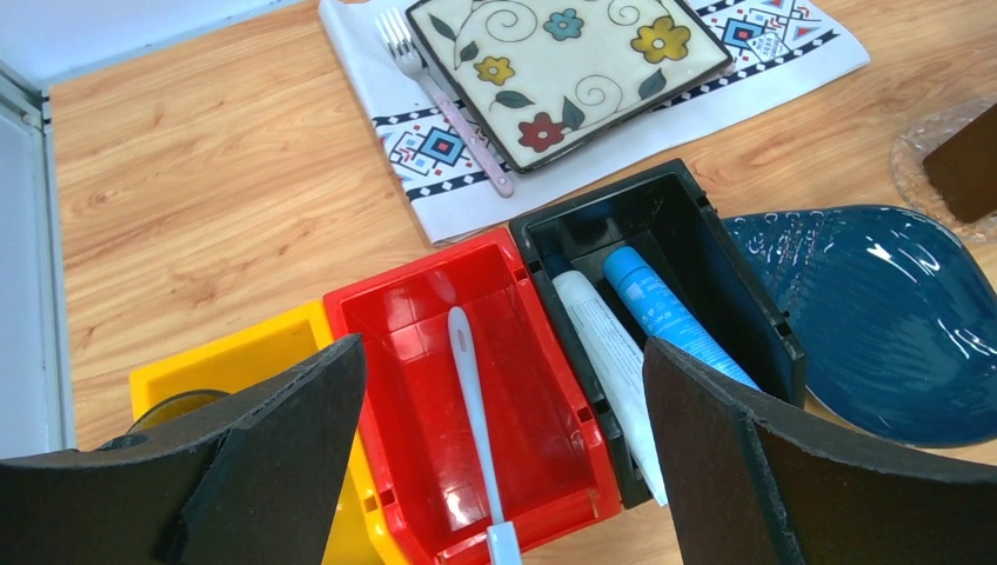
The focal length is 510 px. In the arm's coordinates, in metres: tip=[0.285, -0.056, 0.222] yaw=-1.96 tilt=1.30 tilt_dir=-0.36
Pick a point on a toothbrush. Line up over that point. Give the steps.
Toothbrush: at (470, 394)
Going straight down, the gripper lands at: (535, 435)
Error right in the picture: about -0.040 m
Error up in the picture: about 0.023 m
Picture right, in the arm's axes = (cos(yaw), sin(yaw)) = (cos(-1.96), sin(-1.96)) = (-0.379, -0.925)
Picture up, in the arm's axes = (-sin(yaw), cos(yaw)) = (0.925, -0.379)
Move = error right * picture right + error up * picture up = -0.040 * (-0.379, -0.925) + 0.023 * (0.925, -0.379) = (0.036, 0.028) m
New position = tip + move = (0.285, -0.056) + (0.036, 0.028) = (0.321, -0.028) m
Length of the move = sqrt(0.036^2 + 0.028^2) = 0.046 m
Already lined up (within 0.02 m)? 0.046 >= 0.02, so no
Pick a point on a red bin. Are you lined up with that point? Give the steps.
Red bin: at (414, 280)
Going straight down, the gripper lands at: (535, 435)
Error right in the picture: about -0.069 m
Error up in the picture: about 0.085 m
Picture right, in the arm's axes = (cos(yaw), sin(yaw)) = (cos(-1.96), sin(-1.96)) = (-0.379, -0.925)
Picture up, in the arm's axes = (-sin(yaw), cos(yaw)) = (0.925, -0.379)
Move = error right * picture right + error up * picture up = -0.069 * (-0.379, -0.925) + 0.085 * (0.925, -0.379) = (0.105, 0.032) m
New position = tip + move = (0.285, -0.056) + (0.105, 0.032) = (0.390, -0.024) m
Length of the move = sqrt(0.105^2 + 0.032^2) = 0.110 m
Lined up (within 0.02 m)? 0.110 >= 0.02, so no
